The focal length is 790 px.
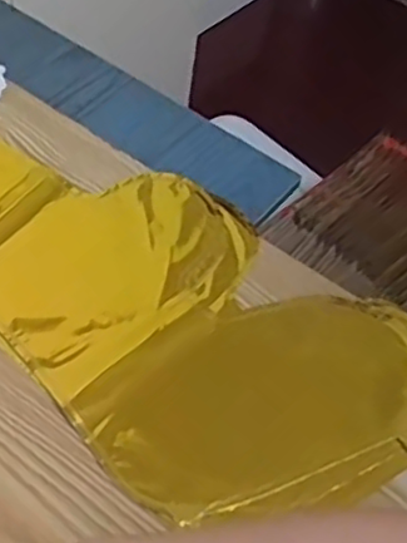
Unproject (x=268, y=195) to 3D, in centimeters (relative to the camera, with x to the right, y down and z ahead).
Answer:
(5.9, -6.9, 71.2)

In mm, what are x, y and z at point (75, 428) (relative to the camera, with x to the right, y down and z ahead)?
(-79, 97, 487)

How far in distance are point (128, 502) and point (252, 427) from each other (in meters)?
0.09

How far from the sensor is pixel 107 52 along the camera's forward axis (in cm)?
179.2

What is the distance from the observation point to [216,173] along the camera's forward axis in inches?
28.64

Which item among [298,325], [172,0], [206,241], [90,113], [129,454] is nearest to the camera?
[129,454]

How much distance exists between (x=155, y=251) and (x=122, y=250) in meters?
0.03

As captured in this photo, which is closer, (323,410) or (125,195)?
(323,410)

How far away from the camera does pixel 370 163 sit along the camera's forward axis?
1.03m

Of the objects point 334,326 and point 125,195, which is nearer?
point 334,326

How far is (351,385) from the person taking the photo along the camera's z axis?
522 mm

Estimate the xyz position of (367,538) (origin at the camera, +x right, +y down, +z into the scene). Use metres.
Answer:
(0.083, 0.135, 0.412)

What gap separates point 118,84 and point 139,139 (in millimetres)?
56

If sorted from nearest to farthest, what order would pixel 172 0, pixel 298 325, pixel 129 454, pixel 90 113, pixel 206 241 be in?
pixel 129 454, pixel 298 325, pixel 206 241, pixel 90 113, pixel 172 0

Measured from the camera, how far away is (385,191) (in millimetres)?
1031

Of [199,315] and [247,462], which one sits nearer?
[247,462]

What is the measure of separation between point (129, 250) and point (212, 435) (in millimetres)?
156

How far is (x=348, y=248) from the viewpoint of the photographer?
1.03 metres

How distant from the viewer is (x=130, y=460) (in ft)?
1.57

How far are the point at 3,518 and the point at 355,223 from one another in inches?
26.76

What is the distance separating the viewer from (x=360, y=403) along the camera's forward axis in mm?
520

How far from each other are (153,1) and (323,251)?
96.9cm

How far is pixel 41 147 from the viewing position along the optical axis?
2.077ft
